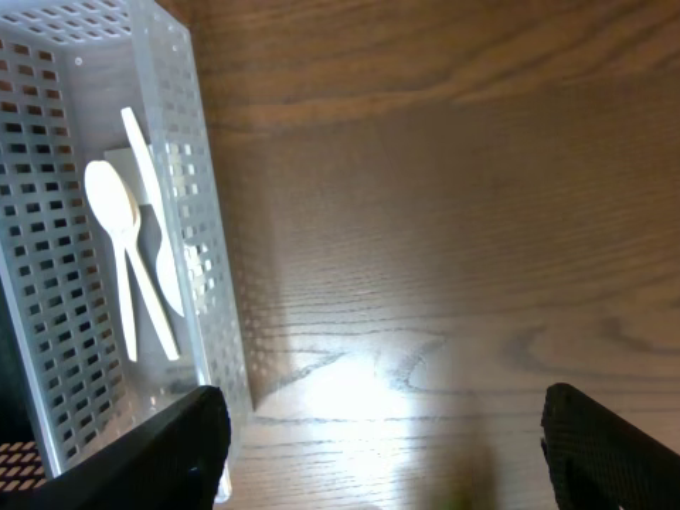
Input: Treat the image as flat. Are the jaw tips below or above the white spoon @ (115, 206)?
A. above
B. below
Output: B
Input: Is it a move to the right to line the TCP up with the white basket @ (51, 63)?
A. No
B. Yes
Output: A
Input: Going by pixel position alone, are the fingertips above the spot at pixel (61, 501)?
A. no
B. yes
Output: B
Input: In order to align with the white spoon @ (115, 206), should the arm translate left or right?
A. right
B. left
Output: B
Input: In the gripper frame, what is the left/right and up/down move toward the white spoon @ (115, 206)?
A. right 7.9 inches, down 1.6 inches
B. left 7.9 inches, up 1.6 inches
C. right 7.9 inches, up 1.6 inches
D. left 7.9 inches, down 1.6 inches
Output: D
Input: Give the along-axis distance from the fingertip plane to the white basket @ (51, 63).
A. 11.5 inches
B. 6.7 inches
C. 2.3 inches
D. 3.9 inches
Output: A
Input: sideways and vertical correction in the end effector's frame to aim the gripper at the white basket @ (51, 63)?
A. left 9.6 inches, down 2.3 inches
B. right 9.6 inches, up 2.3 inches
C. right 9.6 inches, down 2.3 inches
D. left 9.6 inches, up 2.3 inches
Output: D
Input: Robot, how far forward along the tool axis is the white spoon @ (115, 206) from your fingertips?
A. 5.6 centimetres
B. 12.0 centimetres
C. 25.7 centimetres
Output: C
